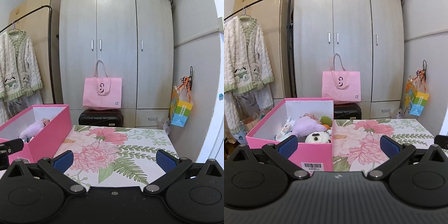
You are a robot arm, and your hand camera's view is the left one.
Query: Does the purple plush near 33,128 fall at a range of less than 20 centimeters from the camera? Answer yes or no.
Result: No.
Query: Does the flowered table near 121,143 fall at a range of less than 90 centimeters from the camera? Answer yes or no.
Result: Yes.
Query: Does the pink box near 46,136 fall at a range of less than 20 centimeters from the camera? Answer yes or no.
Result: No.
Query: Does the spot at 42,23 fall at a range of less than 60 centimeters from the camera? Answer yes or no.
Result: No.
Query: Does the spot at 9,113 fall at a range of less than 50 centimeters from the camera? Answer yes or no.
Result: No.
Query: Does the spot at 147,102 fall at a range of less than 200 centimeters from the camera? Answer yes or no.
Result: Yes.
